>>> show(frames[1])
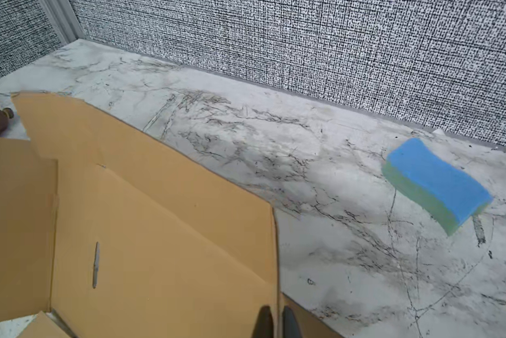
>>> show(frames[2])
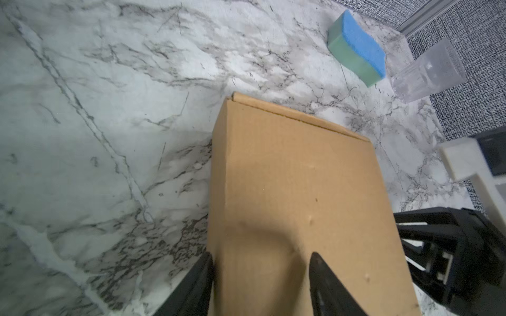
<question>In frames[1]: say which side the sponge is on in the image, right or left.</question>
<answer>Right</answer>
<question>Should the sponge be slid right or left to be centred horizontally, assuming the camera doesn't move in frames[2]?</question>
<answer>Left</answer>
